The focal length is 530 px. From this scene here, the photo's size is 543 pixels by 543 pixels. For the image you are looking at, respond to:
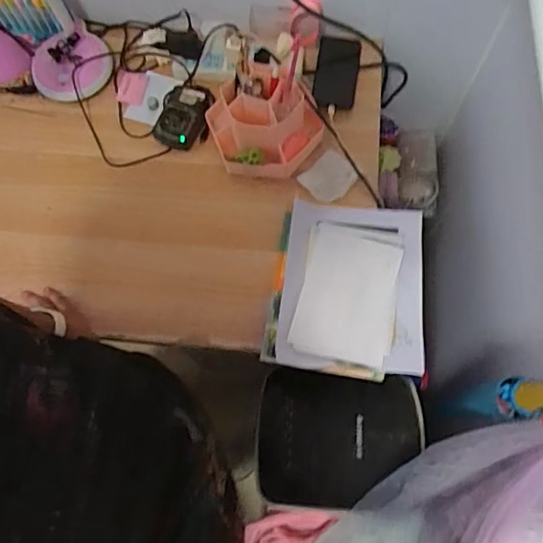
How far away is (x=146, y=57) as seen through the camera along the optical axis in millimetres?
962

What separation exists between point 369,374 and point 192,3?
71.5 cm

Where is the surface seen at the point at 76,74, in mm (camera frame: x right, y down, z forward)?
(-346, -348, 930)

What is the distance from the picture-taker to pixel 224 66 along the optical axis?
0.917 meters

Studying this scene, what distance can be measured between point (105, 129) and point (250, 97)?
0.970ft

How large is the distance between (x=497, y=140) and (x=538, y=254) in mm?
306

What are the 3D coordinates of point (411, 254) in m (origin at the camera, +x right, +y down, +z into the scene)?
(0.216, -0.026, 0.807)

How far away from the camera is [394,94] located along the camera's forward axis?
3.528 ft

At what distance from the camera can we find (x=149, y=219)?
0.872 meters

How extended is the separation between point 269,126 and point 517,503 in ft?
1.910

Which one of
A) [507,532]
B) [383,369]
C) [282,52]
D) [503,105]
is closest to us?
[507,532]

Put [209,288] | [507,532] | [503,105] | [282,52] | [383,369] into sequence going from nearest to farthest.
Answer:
[507,532], [383,369], [209,288], [282,52], [503,105]

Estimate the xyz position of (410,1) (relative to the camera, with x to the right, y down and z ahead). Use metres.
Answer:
(0.223, -0.432, 0.832)

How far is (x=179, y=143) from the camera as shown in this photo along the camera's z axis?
0.891 metres

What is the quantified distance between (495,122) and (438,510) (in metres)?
0.813

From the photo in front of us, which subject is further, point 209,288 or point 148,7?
point 148,7

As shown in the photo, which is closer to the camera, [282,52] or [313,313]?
[313,313]

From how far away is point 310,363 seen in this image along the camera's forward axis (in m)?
0.770

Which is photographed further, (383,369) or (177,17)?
(177,17)

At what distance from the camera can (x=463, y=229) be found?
53.78 inches

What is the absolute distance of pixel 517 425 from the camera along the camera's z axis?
0.578m

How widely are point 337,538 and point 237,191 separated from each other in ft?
2.333

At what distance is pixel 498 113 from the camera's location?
3.662 feet
